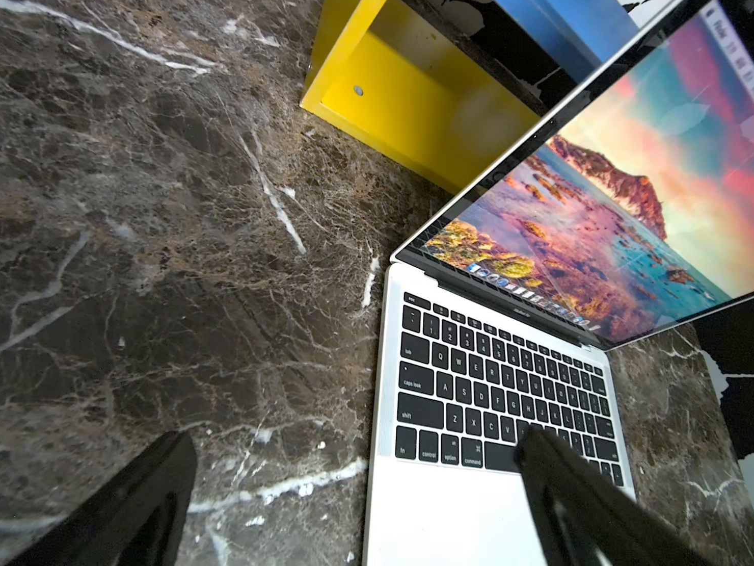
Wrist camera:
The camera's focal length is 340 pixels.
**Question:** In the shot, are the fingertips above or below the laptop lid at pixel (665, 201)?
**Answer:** below

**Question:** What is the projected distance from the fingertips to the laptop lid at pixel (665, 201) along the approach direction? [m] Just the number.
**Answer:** 0.139

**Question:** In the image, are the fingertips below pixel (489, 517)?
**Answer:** no

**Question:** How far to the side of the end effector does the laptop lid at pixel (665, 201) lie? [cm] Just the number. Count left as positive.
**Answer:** -19.1

